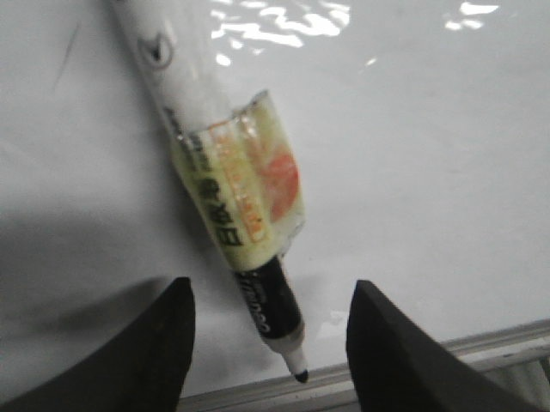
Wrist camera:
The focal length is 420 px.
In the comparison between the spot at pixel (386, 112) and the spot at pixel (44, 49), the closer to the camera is the spot at pixel (44, 49).
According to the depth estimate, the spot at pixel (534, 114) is 14cm from the camera.
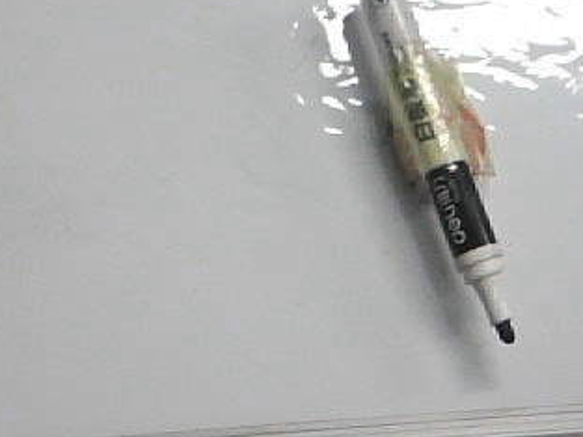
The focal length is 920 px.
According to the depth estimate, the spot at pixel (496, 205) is 30cm from the camera.
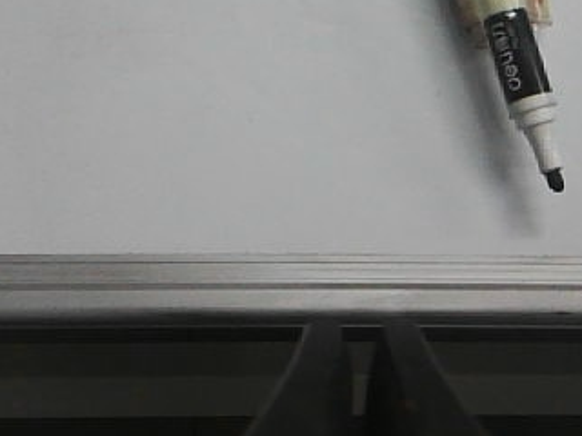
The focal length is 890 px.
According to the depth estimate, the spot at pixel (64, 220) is 28cm from the camera.
